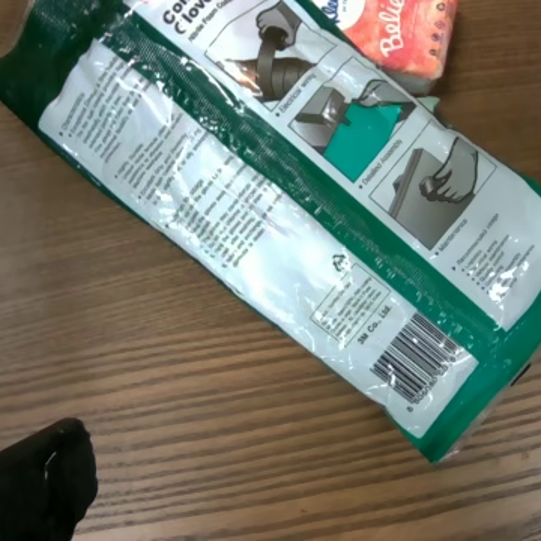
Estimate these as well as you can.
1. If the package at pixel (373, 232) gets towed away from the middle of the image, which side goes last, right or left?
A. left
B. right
A. left
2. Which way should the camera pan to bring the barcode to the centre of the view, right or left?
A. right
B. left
A. right
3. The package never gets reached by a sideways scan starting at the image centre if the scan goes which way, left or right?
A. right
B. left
B. left
